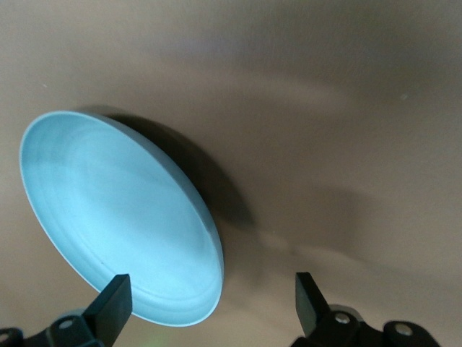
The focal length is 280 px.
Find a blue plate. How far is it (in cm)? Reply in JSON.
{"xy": [119, 210], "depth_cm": 24.5}
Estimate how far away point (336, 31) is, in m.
0.120
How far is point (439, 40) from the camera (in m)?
0.106
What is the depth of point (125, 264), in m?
0.274
